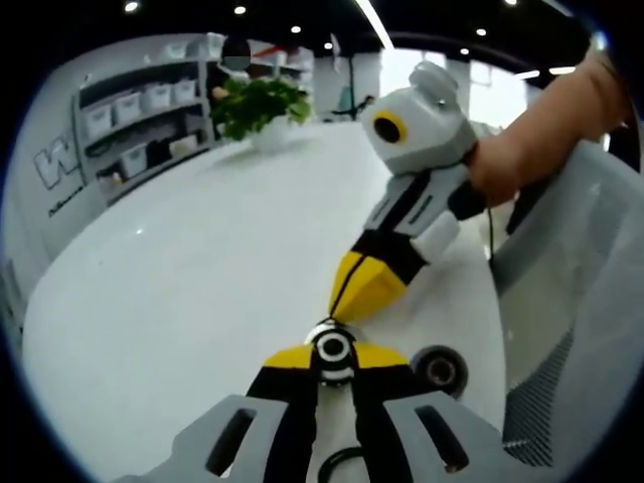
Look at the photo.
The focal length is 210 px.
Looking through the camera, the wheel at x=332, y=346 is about 12.3 cm away.
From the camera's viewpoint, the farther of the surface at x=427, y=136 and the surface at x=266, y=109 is the surface at x=266, y=109.
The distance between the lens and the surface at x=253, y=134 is 64.7 cm.
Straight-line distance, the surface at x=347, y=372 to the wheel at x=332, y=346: 2.0 cm.
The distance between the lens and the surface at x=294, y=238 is 25.0 cm.
